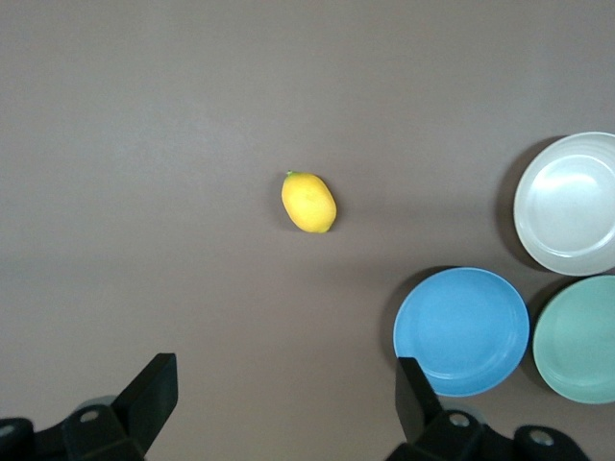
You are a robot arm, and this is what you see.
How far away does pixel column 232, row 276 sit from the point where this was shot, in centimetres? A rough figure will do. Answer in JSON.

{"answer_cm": 55}

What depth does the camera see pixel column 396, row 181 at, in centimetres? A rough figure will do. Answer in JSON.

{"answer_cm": 53}

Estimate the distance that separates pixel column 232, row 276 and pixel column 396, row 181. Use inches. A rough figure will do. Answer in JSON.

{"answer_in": 11}

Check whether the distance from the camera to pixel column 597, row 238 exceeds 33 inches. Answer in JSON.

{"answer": false}

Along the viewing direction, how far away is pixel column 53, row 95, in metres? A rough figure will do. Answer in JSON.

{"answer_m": 0.51}

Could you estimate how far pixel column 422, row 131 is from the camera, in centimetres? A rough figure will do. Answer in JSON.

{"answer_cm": 51}

